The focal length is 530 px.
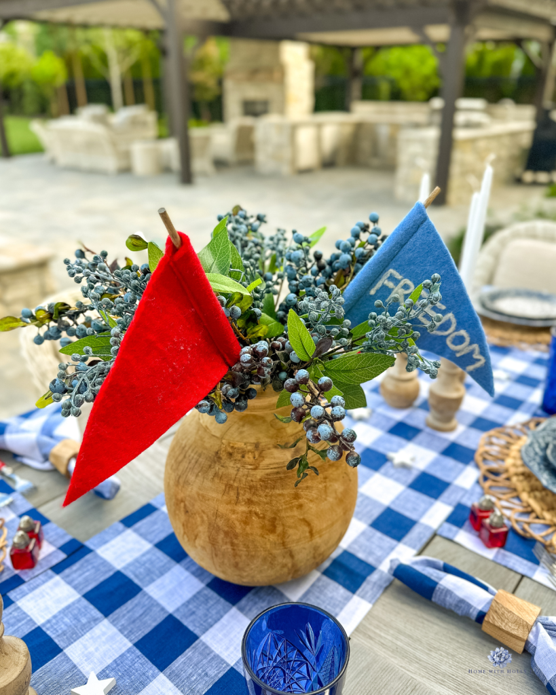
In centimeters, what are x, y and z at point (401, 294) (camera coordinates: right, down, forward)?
(15, -6, 64)

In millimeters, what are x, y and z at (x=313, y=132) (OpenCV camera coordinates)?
(597, -3565, 8719)

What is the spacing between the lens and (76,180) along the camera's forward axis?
844cm

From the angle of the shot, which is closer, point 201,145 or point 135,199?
point 135,199

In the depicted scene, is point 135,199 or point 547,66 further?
point 547,66

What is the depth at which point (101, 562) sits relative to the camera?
787mm

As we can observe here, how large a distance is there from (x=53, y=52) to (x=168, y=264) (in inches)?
766

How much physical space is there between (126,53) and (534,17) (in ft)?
42.1

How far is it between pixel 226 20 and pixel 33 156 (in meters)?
5.22

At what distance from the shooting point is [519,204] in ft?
21.2

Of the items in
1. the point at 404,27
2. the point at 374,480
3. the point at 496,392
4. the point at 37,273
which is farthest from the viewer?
the point at 404,27

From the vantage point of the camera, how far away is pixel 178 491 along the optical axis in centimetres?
69

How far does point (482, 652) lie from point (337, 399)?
1.38 feet

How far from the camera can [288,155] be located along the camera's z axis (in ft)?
27.5

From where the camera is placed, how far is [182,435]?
0.72m

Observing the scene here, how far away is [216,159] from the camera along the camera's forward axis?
394 inches

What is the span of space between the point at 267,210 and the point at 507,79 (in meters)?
9.31

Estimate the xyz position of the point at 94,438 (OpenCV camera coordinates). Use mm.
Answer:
(-169, 84, 484)

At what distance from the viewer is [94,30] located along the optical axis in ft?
51.3

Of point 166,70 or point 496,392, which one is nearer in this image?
point 496,392

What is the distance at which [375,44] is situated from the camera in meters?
10.4

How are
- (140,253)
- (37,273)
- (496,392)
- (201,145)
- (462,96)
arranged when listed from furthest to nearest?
(462,96) > (201,145) > (37,273) > (140,253) > (496,392)

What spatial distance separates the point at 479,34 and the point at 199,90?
7748 mm
